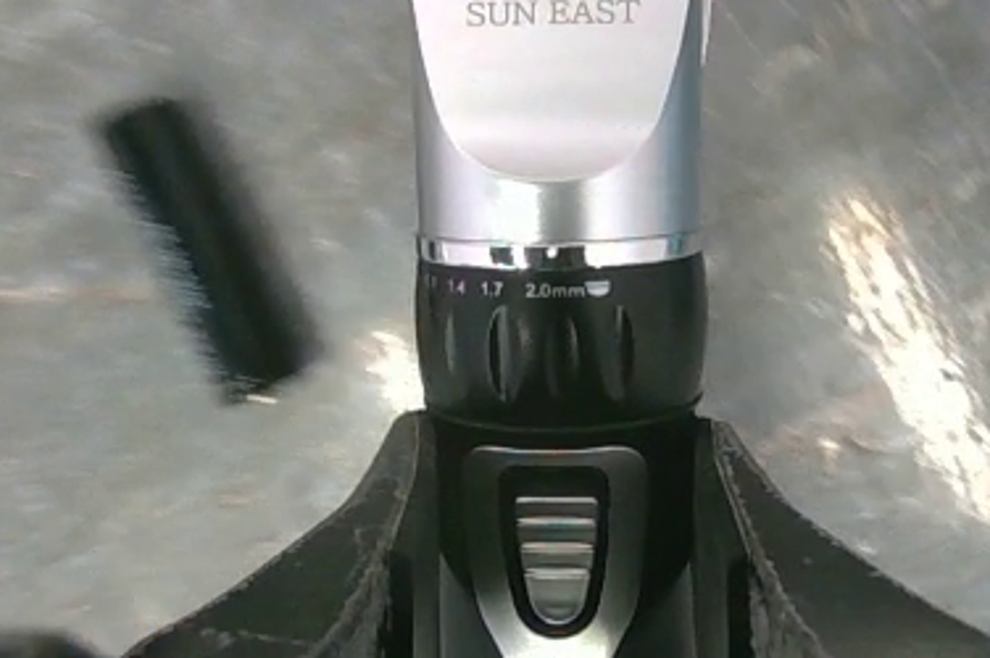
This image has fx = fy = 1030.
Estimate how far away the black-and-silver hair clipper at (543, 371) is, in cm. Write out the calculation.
Actual size ≈ 3.6 cm
Endpoints: (422, 371), (699, 371)
Size in pixels = 699 − 422 = 277 px
Depth = focal length × actual size ÷ size in pixels = 1030 × 3.6 ÷ 277 = 13.4 cm
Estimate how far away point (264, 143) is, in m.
0.222
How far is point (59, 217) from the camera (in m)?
0.230
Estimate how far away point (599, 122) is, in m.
0.125
